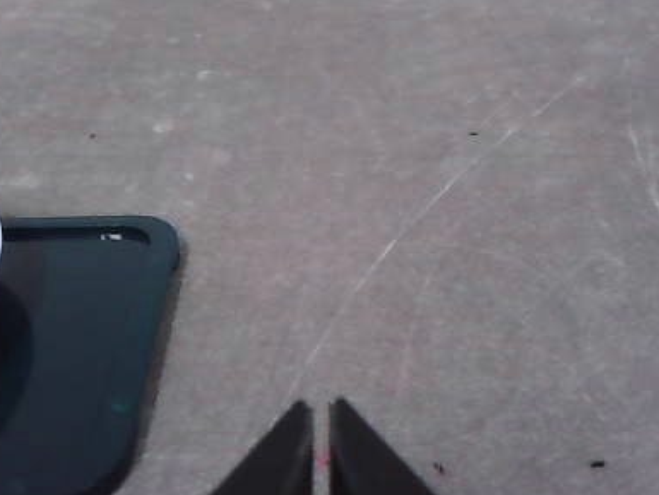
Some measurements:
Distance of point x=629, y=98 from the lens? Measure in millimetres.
532 mm

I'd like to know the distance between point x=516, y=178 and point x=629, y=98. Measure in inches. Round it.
6 in

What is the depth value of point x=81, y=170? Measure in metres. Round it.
0.43 m

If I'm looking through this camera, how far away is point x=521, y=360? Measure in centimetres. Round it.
31 cm

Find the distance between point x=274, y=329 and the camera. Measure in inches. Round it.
13 in

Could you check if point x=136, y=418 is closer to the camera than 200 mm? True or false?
false

